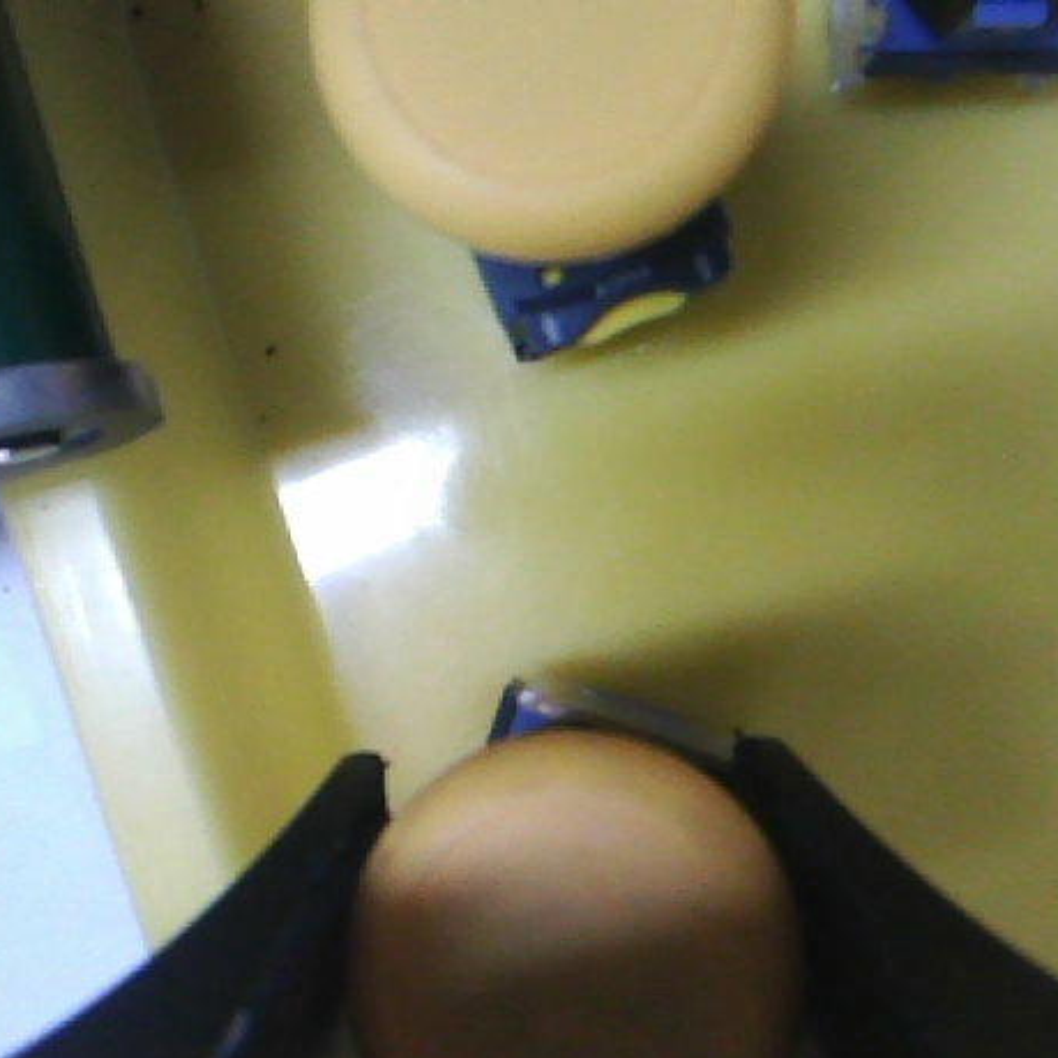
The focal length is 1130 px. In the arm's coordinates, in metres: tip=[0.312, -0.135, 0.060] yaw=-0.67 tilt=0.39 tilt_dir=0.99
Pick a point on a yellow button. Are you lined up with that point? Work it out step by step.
Yellow button: pixel (547, 127)
Going straight down, the gripper lands at: (581, 838)
Offset right in the picture: about -0.001 m
Offset up in the picture: about 0.062 m
Picture right, in the arm's axes = (cos(yaw), sin(yaw)) = (cos(-0.67), sin(-0.67)) = (0.784, -0.621)
Picture up, in the arm's axes = (-sin(yaw), cos(yaw)) = (0.621, 0.784)
Move = offset right * picture right + offset up * picture up = -0.001 * (0.784, -0.621) + 0.062 * (0.621, 0.784) = (0.038, 0.049) m
Target = tip + move = (0.312, -0.135) + (0.038, 0.049) = (0.350, -0.086) m
Length of the move = sqrt(0.038^2 + 0.049^2) = 0.062 m
Lined up (within 0.02 m)? 0.062 >= 0.02, so no
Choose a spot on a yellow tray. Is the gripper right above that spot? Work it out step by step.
Yellow tray: pixel (932, 508)
Going straight down, the gripper lands at: (581, 838)
Offset right in the picture: about 0.050 m
Offset up in the picture: about 0.034 m
Picture right, in the arm's axes = (cos(yaw), sin(yaw)) = (cos(-0.67), sin(-0.67)) = (0.784, -0.621)
Picture up, in the arm's axes = (-sin(yaw), cos(yaw)) = (0.621, 0.784)
Move = offset right * picture right + offset up * picture up = 0.050 * (0.784, -0.621) + 0.034 * (0.621, 0.784) = (0.060, -0.004) m
Target = tip + move = (0.312, -0.135) + (0.060, -0.004) = (0.372, -0.139) m
Length of the move = sqrt(0.060^2 + (-0.004)^2) = 0.060 m
Lined up (within 0.02 m)? 0.060 >= 0.02, so no
